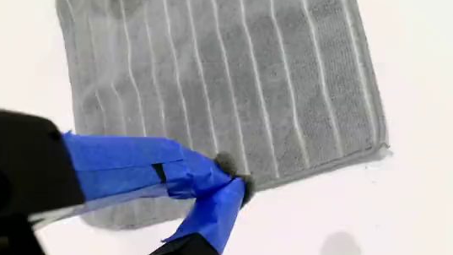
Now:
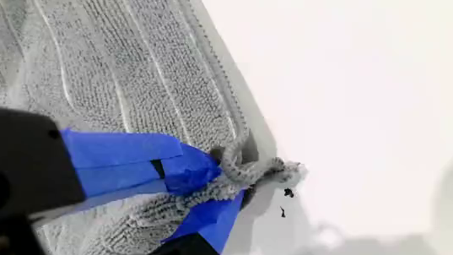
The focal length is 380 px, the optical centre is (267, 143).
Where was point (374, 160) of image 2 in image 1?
[434, 150]
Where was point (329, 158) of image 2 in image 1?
[405, 144]
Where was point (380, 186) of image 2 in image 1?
[434, 167]
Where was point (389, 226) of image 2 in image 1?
[432, 193]
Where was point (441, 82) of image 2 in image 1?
out of view
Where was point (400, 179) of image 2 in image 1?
[447, 164]
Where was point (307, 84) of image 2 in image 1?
[403, 97]
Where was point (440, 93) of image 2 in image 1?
out of view
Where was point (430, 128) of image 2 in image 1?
out of view
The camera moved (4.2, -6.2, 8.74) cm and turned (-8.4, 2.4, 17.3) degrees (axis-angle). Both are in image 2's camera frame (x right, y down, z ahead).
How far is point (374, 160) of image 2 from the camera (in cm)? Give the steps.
Match in image 1: (434, 150)
Lens distortion: small
With the camera's turn undone = (434, 150) rotated by (8.4, -2.4, -17.3) degrees = (404, 47)
Shift in y = 47 - 160 = -113 px
Pixels from centre = 47 - 143 = -96 px
Depth = (focal length * move down - pixels from centre * move ahead) / shift = (380 * (-6.2) - (-96) * 8.74) / (-113) = (-2356 - (-839.04)) / (-113) = -1516.96 / (-113) = 13.4 cm
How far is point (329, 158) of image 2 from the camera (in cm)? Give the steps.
Match in image 1: (405, 144)
Lens distortion: small
With the camera's turn undone = (405, 144) rotated by (8.4, -2.4, -17.3) degrees = (375, 50)
Shift in y = 50 - 158 = -108 px
Pixels from centre = 50 - 143 = -93 px
Depth = (focal length * move down - pixels from centre * move ahead) / shift = (380 * (-6.2) - (-93) * 8.74) / (-108) = (-2356 - (-812.82)) / (-108) = -1543.18 / (-108) = 14.3 cm
